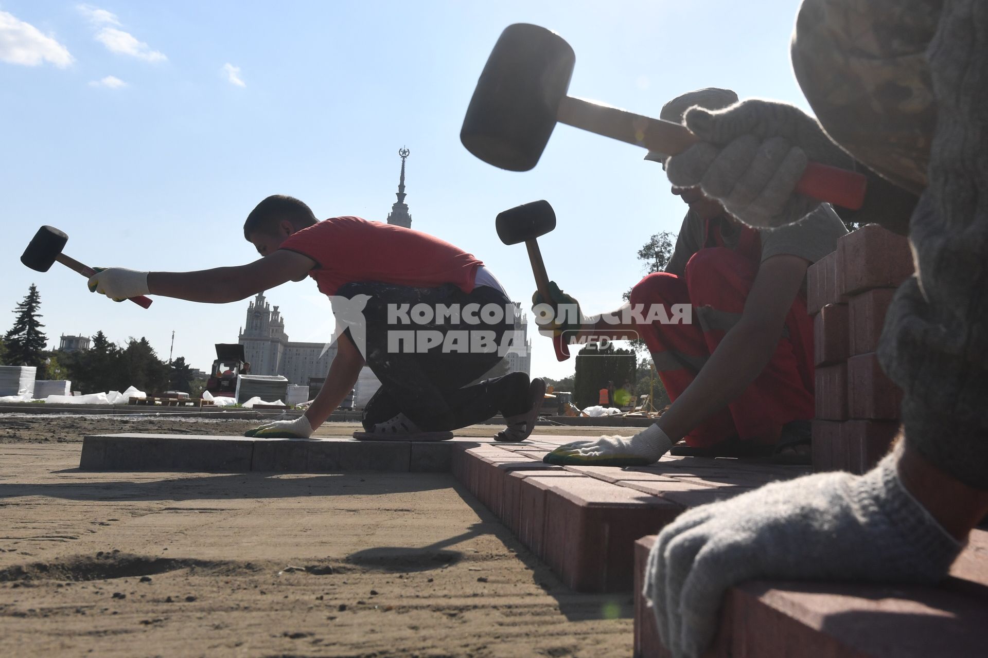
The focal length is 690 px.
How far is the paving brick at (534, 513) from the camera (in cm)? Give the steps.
Opposite edges: (577, 474), (534, 553)
Physical size ≈ 26.7 cm
Apparent size = √((577 - 534)² + (553 - 474)²) = 90 px
Distance from the camera = focal length · physical size / apparent size = 690 · 26.7 / 90 = 204.7 cm
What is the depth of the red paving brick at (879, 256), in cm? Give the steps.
Opposite edges: (836, 260), (912, 260)
Physical size ≈ 20.8 cm
Apparent size = 912 - 836 = 76 px
Distance from the camera = focal length · physical size / apparent size = 690 · 20.8 / 76 = 188.8 cm
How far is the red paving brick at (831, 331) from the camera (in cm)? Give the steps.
Opposite edges: (830, 304), (832, 365)
Physical size ≈ 18.7 cm
Apparent size = √((832 - 830)² + (365 - 304)²) = 61 px
Distance from the camera = focal length · physical size / apparent size = 690 · 18.7 / 61 = 211.5 cm
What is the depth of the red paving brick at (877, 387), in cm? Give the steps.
Opposite edges: (873, 353), (873, 419)
Physical size ≈ 17.7 cm
Apparent size = 419 - 353 = 66 px
Distance from the camera = focal length · physical size / apparent size = 690 · 17.7 / 66 = 185.0 cm
